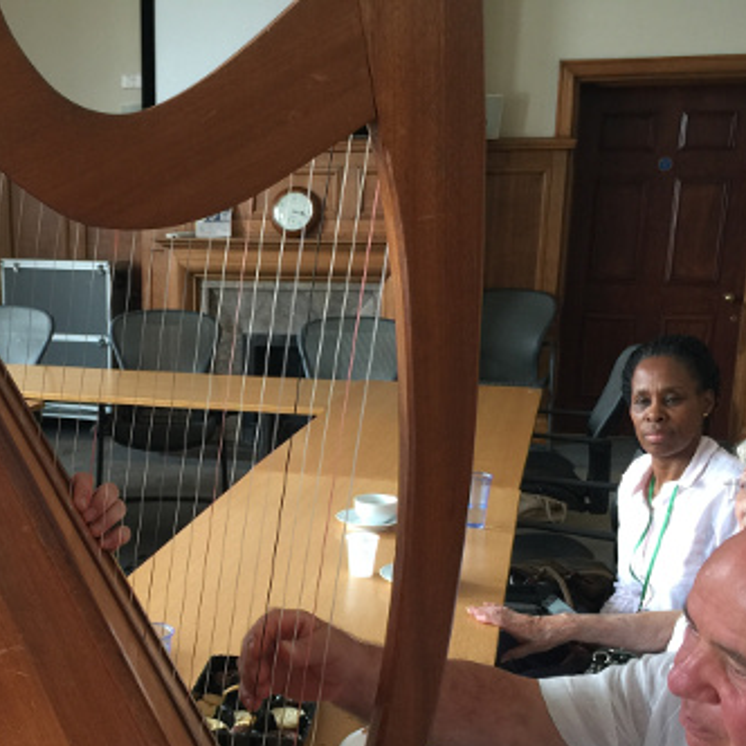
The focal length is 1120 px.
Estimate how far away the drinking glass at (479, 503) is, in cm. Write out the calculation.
Edge pixels: (483, 471), (474, 528)
Real span: about 13.2 cm
Span in the image = sqrt((483 - 474)^2 + (528 - 471)^2) = 58 px
Distance from the camera = focal length * real span / span in the image = 1120 * 13.2 / 58 = 254.9 cm
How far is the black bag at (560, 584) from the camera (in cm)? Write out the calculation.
Edge pixels: (506, 584), (613, 587)
Real span: about 25.4 cm
Span in the image = sqrt((613 - 506)^2 + (587 - 584)^2) = 107 px
Distance from the camera = focal length * real span / span in the image = 1120 * 25.4 / 107 = 265.9 cm
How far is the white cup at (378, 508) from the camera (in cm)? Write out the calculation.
Edge pixels: (353, 508), (397, 508)
Real span: about 9.2 cm
Span in the image = 397 - 353 = 44 px
Distance from the camera = focal length * real span / span in the image = 1120 * 9.2 / 44 = 234.2 cm
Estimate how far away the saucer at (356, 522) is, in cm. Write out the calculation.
Edge pixels: (335, 515), (396, 524)
Real span: about 13.0 cm
Span in the image = sqrt((396 - 335)^2 + (524 - 515)^2) = 62 px
Distance from the camera = focal length * real span / span in the image = 1120 * 13.0 / 62 = 234.8 cm
